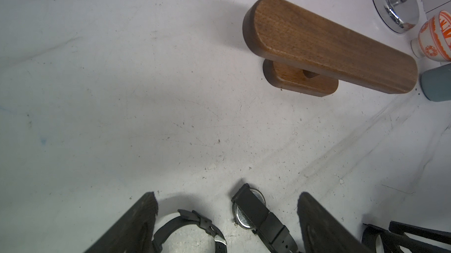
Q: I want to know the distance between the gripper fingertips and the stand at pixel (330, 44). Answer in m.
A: 0.16 m
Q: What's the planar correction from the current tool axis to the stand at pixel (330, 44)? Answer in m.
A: 0.10 m to the right / 0.06 m up
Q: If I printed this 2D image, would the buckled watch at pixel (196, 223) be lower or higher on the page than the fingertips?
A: Lower
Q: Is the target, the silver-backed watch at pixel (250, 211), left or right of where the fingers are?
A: Right
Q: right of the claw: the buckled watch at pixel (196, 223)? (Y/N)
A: N
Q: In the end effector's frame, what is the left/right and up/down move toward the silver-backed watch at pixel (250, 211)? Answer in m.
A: 0.03 m to the right / 0.08 m down
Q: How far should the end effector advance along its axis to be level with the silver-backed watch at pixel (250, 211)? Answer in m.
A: 0.05 m
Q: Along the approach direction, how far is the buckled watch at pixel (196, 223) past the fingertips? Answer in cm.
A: 3 cm
